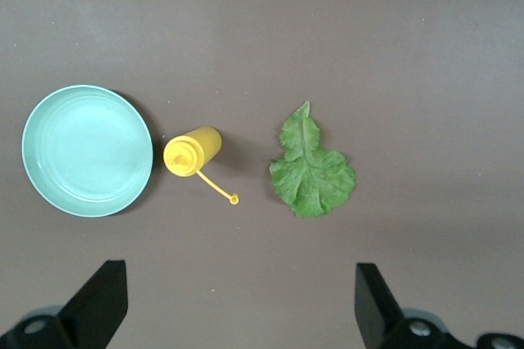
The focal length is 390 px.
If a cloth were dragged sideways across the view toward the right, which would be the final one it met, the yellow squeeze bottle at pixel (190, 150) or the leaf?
The leaf
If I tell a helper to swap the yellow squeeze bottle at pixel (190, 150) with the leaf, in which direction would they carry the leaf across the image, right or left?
Left
